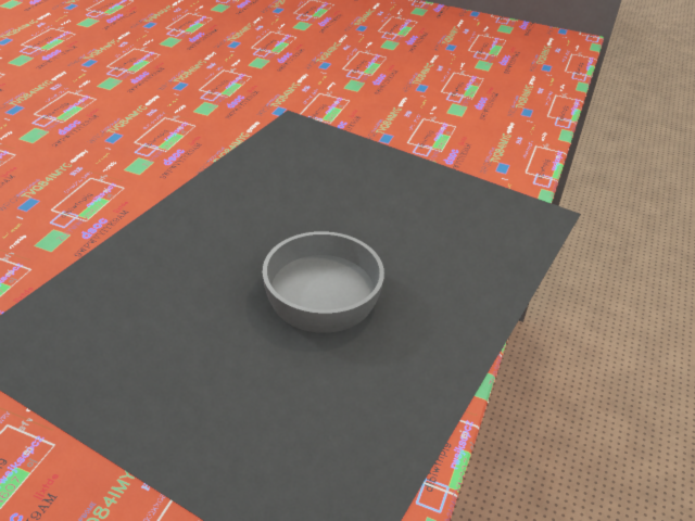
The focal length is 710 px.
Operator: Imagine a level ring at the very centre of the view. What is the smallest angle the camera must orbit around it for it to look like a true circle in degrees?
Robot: 49
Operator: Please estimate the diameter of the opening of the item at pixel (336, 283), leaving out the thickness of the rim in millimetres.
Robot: 110
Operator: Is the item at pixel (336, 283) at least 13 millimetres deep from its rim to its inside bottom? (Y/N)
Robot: Y.
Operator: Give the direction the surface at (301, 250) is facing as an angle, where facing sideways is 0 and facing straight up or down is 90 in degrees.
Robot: 11
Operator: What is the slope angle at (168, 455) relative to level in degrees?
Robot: 0
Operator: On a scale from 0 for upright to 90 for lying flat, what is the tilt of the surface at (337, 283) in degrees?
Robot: 90
